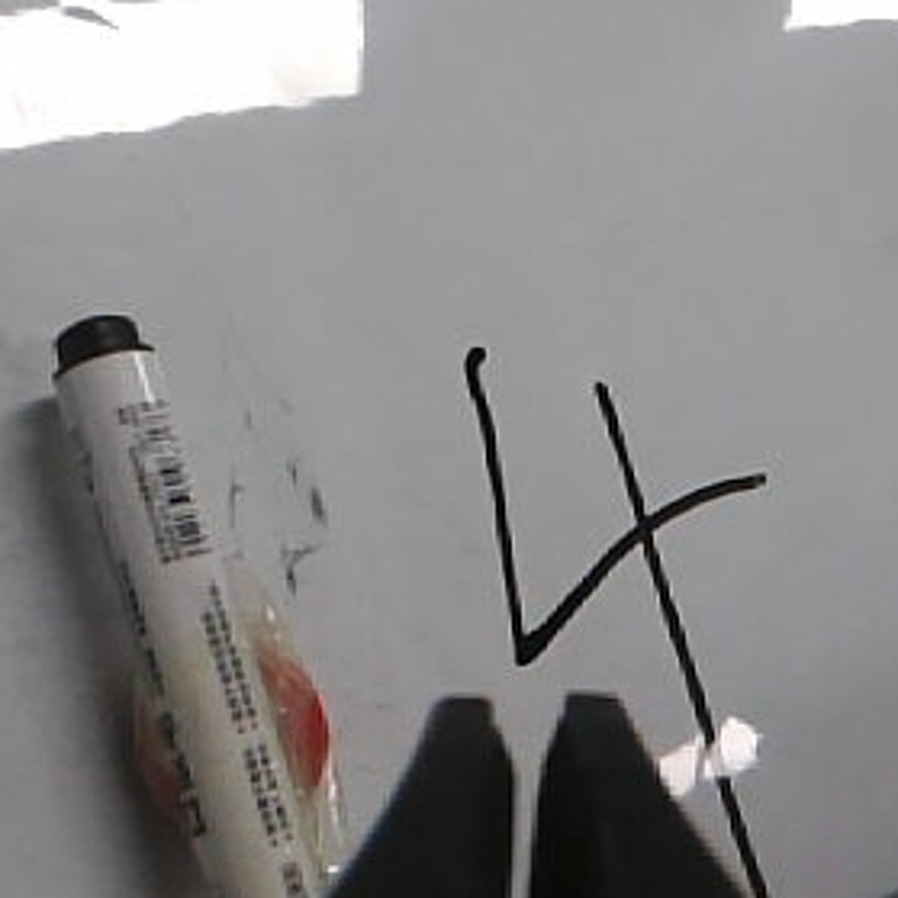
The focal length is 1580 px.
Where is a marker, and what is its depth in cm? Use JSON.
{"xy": [197, 667], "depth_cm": 23.9}
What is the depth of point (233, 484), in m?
0.274
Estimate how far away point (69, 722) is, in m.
0.249
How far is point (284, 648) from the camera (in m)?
0.264
